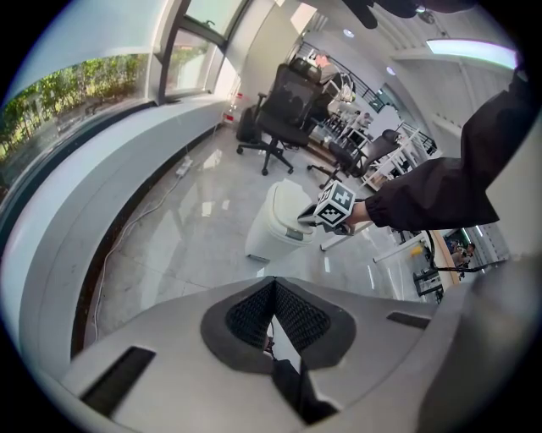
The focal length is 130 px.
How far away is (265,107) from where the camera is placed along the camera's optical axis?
1.070 metres

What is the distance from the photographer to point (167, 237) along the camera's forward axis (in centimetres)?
56.7

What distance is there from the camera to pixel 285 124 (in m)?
1.120

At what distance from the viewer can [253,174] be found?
1.145 m

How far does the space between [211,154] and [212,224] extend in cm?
74.0

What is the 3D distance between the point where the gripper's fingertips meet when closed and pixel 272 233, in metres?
0.316

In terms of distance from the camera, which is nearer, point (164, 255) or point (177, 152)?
point (164, 255)

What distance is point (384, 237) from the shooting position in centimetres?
178.4

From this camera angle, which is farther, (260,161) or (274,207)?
(260,161)

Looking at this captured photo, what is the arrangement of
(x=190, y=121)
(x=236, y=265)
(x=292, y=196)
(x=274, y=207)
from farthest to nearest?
(x=190, y=121), (x=236, y=265), (x=292, y=196), (x=274, y=207)

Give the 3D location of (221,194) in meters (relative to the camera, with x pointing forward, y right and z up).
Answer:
(0.873, -0.358, 0.153)

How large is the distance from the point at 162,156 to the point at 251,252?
82.9 cm

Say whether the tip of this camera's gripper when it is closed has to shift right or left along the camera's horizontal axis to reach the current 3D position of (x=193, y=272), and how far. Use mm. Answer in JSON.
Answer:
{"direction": "left", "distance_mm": 391}

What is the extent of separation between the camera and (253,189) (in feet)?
3.411

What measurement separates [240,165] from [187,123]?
57.0 cm

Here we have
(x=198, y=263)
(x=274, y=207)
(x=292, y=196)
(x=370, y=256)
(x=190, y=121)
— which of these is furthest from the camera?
(x=370, y=256)

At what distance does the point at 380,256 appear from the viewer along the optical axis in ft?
3.917

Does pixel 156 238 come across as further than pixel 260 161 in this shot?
No

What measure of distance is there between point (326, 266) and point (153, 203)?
126.7 cm

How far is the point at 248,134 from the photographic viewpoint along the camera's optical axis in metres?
1.371

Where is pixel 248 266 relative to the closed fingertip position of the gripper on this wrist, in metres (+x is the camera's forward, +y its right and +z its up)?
(0.570, -0.137, -0.233)

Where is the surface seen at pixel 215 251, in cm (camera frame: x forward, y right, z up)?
(64.8, -30.4, -19.6)

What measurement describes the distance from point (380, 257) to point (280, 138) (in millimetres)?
1655

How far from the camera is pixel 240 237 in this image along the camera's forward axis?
0.758 meters

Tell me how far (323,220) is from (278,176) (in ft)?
3.543

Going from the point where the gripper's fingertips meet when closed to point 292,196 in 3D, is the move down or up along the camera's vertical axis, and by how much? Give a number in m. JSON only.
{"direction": "up", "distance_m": 0.130}

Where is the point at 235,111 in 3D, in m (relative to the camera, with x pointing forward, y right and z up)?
(1.229, -0.420, 1.225)
